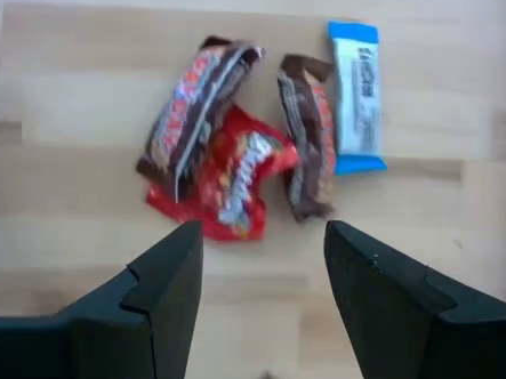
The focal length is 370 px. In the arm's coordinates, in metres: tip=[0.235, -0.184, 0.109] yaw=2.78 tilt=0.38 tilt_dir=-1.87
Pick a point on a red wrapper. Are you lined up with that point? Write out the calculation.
Red wrapper: at (253, 152)
Where the gripper would land: (262, 213)
Gap right in the picture ≈ -0.005 m
Gap up in the picture ≈ 0.034 m
Picture right, in the arm's axes = (cos(yaw), sin(yaw)) = (cos(2.78), sin(2.78)) = (-0.935, 0.354)
Picture up, in the arm's axes = (-sin(yaw), cos(yaw)) = (-0.354, -0.935)
Move = gap right × picture right + gap up × picture up = -0.005 × (-0.935, 0.354) + 0.034 × (-0.354, -0.935) = (-0.007, -0.034) m
New position = tip + move = (0.235, -0.184) + (-0.007, -0.034) = (0.228, -0.218) m
Length of the move = √((-0.007)² + (-0.034)²) = 0.035 m
Lined up (within 0.02 m)? 0.035 ≥ 0.02, so no
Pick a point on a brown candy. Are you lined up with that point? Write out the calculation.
Brown candy: at (305, 71)
Where the gripper would land: (262, 213)
Gap right in the picture ≈ 0.025 m
Gap up in the picture ≈ 0.082 m
Picture right, in the arm's axes = (cos(yaw), sin(yaw)) = (cos(2.78), sin(2.78)) = (-0.935, 0.354)
Picture up, in the arm's axes = (-sin(yaw), cos(yaw)) = (-0.354, -0.935)
Move = gap right × picture right + gap up × picture up = 0.025 × (-0.935, 0.354) + 0.082 × (-0.354, -0.935) = (-0.052, -0.068) m
New position = tip + move = (0.235, -0.184) + (-0.052, -0.068) = (0.183, -0.252) m
Length of the move = √((-0.052)² + (-0.068)²) = 0.086 m
Lined up (within 0.02 m)? 0.086 ≥ 0.02, so no
